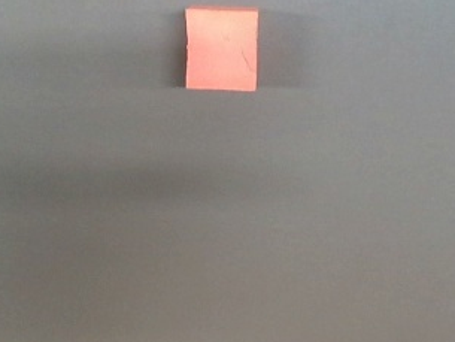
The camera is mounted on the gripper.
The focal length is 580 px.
<question>How much jaw opening does the orange block at (221, 33) require, in m? Use a full sentence.</question>
<answer>Measured across, the orange block at (221, 33) comes to 0.058 metres.</answer>
<question>What's the camera's distance to the orange block at (221, 33), in m? Use a full sentence.</question>
<answer>The camera is separated from the orange block at (221, 33) by 0.488 metres.</answer>
